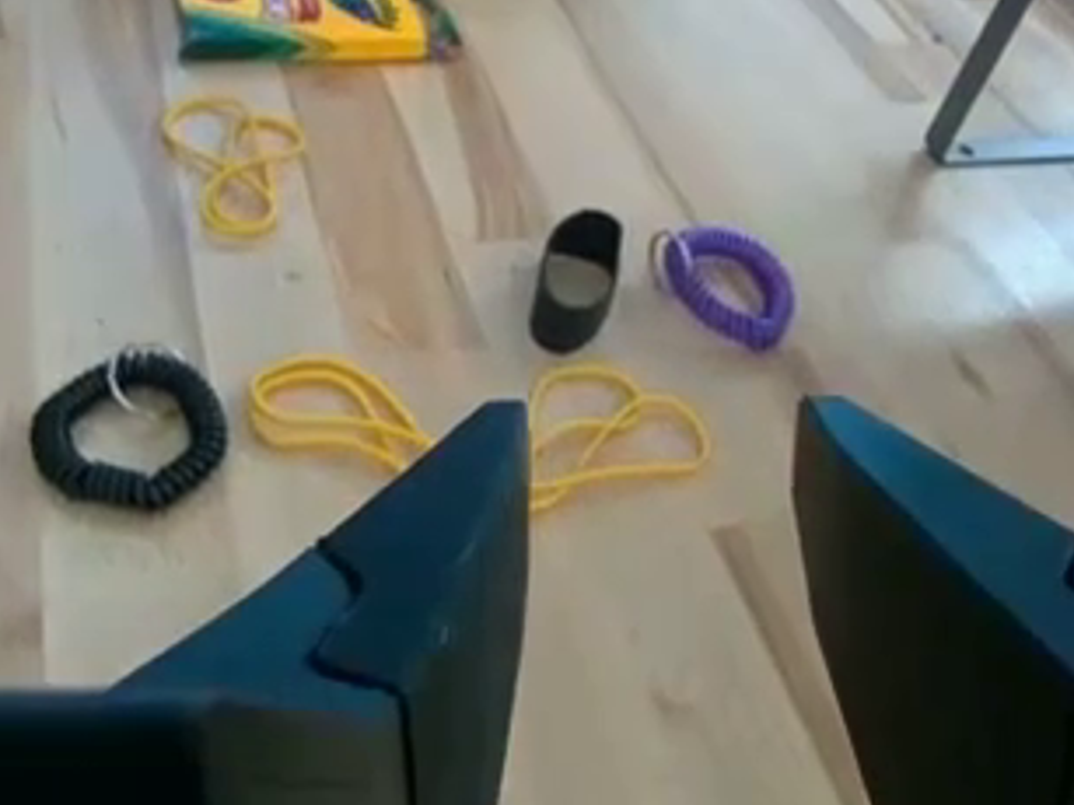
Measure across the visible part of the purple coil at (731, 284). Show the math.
Actual size ≈ 5.5 cm
Edges: (651, 244), (792, 315)
Apparent size = √((792 − 651)² + (315 − 244)²) = 158 px
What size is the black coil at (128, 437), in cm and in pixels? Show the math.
Actual size ≈ 4.7 cm
Edges: (57, 485), (208, 384)
Apparent size = √((208 − 57)² + (485 − 384)²) = 182 px
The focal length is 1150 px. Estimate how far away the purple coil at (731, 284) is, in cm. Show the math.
Distance from the camera = focal length × actual size ÷ apparent size = 1150 × 5.5 ÷ 158 = 40.0 cm
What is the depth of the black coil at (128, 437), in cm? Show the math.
Distance from the camera = focal length × actual size ÷ apparent size = 1150 × 4.7 ÷ 182 = 29.7 cm
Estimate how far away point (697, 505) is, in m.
0.340
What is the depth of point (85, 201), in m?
0.376
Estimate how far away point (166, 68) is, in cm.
43.8
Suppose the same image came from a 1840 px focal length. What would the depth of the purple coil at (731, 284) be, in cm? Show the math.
Distance from the camera = focal length × actual size ÷ apparent size = 1840 × 5.5 ÷ 158 = 64.1 cm
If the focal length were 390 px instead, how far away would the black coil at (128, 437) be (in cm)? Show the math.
Distance from the camera = focal length × actual size ÷ apparent size = 390 × 4.7 ÷ 182 = 10.1 cm
